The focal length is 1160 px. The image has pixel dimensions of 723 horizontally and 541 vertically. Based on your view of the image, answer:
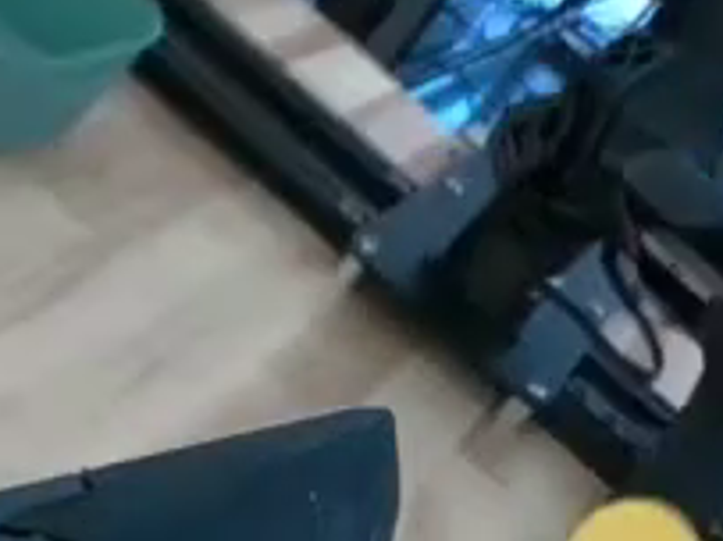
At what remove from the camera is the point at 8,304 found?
1.537 ft

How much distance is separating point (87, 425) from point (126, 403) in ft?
0.063

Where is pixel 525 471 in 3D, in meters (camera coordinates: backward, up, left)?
(-0.554, -0.097, -0.079)

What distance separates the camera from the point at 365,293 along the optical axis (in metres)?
0.588

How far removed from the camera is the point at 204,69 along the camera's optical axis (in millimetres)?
634

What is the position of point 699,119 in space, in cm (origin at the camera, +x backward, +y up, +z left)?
(-49.8, 6.8, -15.0)

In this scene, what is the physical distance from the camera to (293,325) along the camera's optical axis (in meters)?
0.544

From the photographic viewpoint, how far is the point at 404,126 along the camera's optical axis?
73.3 cm

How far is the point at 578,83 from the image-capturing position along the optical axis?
514mm

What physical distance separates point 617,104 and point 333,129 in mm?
194

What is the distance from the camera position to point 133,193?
55.3 cm

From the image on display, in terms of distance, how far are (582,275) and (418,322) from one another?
11.8cm

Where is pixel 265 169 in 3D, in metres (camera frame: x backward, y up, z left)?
(-0.608, 0.051, 0.045)

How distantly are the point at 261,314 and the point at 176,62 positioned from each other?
160mm

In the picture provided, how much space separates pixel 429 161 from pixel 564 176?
194 mm

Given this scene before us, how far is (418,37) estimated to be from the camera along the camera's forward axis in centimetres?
211.5

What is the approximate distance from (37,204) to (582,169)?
9.03 inches

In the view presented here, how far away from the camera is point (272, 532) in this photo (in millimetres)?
85
